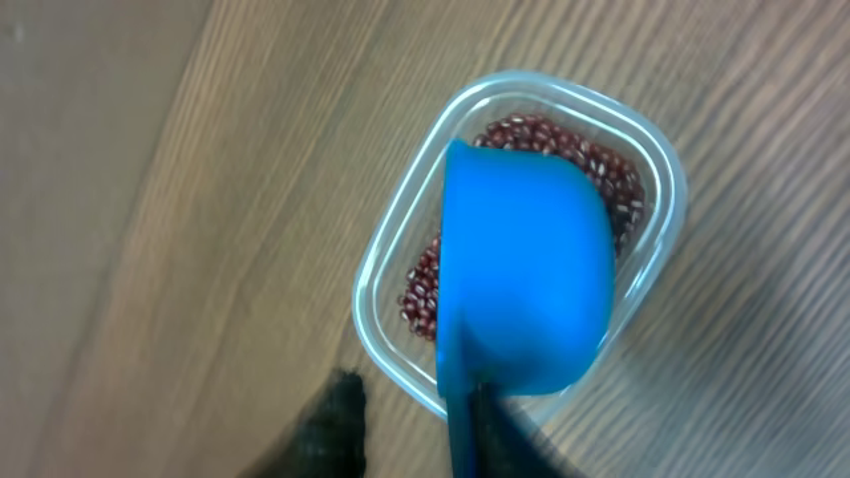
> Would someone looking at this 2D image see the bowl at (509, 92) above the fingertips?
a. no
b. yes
b
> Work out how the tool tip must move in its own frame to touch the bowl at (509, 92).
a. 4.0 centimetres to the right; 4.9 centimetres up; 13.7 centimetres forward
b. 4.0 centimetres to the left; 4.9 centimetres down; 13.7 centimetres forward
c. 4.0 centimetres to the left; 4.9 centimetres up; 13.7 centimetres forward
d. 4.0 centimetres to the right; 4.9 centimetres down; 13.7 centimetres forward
a
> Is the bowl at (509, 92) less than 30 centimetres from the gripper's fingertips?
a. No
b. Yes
b
